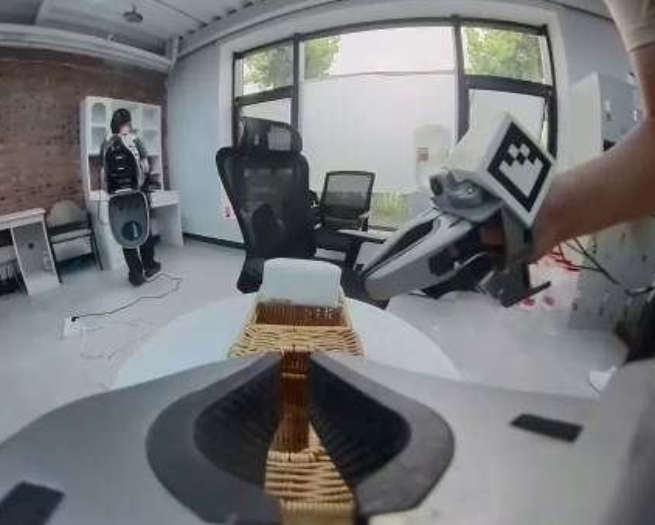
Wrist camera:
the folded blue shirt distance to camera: Not in the image.
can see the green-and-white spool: Nope.
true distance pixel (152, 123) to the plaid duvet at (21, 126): No plaid duvet in this image.
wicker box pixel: (297, 320)
